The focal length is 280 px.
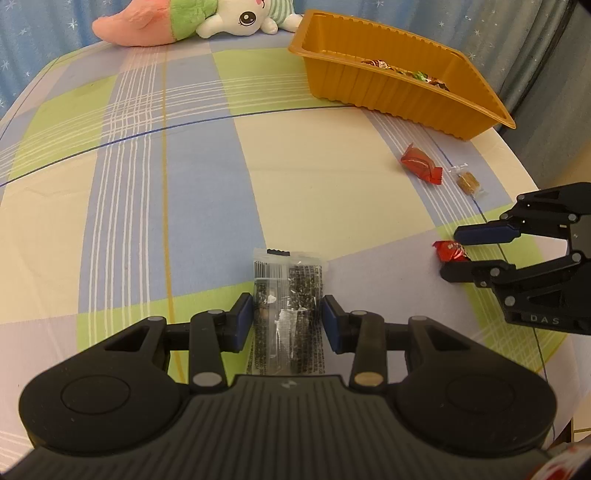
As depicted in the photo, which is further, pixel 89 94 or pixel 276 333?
pixel 89 94

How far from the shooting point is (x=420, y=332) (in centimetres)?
8.1

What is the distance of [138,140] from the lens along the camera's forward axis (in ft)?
0.781

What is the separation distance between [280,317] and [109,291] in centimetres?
12.6

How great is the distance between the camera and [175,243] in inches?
7.46

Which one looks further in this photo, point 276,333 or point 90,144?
point 90,144

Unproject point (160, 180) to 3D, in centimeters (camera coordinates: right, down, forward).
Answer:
(-10.9, -4.6, 21.6)

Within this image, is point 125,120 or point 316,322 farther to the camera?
point 125,120

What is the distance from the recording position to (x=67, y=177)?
20.9 cm

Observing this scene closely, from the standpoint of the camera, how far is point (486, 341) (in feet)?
0.553

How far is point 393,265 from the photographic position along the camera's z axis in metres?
0.197

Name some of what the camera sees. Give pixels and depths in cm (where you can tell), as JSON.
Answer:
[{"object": "candy", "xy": [450, 250], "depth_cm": 19.2}, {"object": "clear wrapper", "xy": [289, 302]}, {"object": "checked tablecloth", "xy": [147, 184], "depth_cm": 21.2}]

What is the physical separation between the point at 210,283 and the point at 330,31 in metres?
0.403

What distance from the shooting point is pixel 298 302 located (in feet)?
0.484

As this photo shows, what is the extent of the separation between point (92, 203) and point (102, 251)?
54 mm

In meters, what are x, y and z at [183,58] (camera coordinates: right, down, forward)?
(-0.158, -0.264, 0.330)

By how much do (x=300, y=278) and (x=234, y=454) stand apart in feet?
0.390

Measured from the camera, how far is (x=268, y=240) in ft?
0.649
